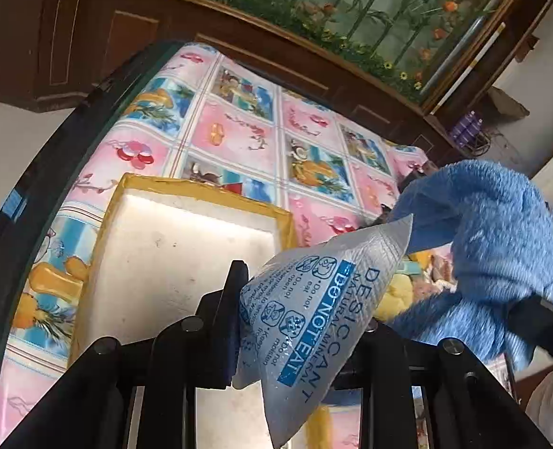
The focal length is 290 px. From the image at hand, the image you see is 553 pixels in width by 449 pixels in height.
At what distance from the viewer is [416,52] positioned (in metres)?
1.201

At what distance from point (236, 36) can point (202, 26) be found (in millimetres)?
159

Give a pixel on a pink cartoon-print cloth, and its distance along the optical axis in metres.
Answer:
(233, 129), 0.435 metres

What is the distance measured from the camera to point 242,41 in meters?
1.076

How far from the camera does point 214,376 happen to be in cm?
6.8

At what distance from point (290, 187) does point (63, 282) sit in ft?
1.039

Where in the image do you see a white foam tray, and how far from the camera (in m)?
[167,251], 0.265 m

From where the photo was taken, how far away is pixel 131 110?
338 mm

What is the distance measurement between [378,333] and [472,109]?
72.12 inches

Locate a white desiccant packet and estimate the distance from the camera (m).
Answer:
[319,317], 0.075 m

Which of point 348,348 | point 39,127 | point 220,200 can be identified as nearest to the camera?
point 348,348

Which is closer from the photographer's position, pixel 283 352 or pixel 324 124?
pixel 283 352

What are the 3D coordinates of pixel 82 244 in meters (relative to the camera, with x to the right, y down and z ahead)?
(-0.175, 0.021, 0.222)

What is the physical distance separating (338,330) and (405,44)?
1.586 meters

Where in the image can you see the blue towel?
[489, 232]

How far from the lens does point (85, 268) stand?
212 mm

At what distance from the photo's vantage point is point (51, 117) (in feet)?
3.571

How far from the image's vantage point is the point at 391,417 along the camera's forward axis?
49mm

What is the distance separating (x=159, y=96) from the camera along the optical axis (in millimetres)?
376

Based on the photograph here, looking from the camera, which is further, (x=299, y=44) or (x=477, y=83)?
(x=477, y=83)

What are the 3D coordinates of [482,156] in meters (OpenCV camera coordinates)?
(1.366, -0.418, 1.540)
